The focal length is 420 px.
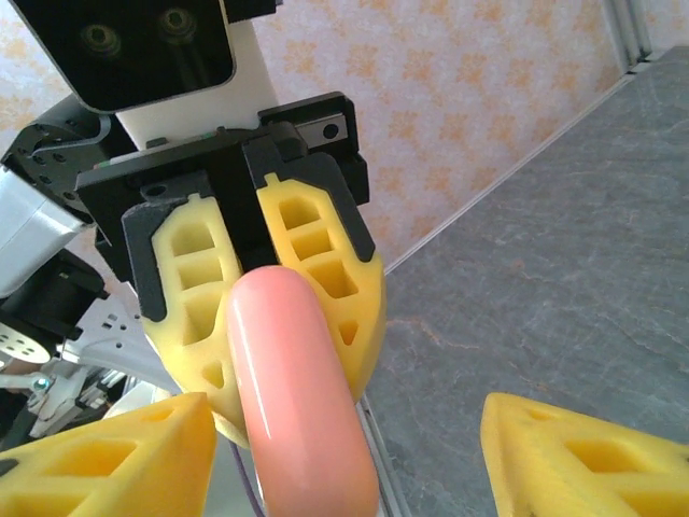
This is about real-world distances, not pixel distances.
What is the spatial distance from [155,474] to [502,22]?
2.572 ft

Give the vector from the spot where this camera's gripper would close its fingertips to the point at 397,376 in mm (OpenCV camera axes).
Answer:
(65, 127, 468)

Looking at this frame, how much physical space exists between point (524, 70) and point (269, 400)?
794mm

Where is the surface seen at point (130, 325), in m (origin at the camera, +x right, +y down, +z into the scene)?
(-0.220, 0.072, 0.423)

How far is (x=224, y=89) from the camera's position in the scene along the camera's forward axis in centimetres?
14.2

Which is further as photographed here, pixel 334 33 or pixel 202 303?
pixel 334 33

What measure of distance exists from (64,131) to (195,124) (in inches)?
5.33

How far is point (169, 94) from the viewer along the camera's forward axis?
11.6 centimetres

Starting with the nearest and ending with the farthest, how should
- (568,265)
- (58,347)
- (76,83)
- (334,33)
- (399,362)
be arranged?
(76,83) → (58,347) → (568,265) → (399,362) → (334,33)

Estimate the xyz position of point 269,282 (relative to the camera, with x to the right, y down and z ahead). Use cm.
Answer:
(-1.7, 0.6, 9.0)

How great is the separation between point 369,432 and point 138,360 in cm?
28.6

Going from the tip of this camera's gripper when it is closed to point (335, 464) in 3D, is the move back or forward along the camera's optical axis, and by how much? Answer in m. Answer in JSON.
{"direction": "back", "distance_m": 0.022}

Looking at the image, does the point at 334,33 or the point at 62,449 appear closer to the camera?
the point at 62,449

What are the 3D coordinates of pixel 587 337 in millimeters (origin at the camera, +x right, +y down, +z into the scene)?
(250, 87, 437)

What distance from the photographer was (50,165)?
0.242 m

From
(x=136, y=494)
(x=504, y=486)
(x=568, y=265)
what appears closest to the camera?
(x=136, y=494)

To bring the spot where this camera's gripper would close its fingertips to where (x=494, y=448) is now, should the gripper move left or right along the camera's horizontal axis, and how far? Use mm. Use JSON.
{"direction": "right", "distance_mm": 30}

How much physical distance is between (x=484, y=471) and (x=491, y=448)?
380 mm

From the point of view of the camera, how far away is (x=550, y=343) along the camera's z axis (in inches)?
18.06

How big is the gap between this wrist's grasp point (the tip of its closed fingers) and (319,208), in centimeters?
5.7

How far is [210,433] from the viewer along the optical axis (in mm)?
89

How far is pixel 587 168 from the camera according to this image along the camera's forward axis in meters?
0.601

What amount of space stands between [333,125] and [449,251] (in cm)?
53.9

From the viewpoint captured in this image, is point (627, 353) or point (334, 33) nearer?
point (627, 353)

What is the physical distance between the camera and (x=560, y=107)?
76.4cm

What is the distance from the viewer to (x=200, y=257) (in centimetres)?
11.1

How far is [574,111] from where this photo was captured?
77.4 cm
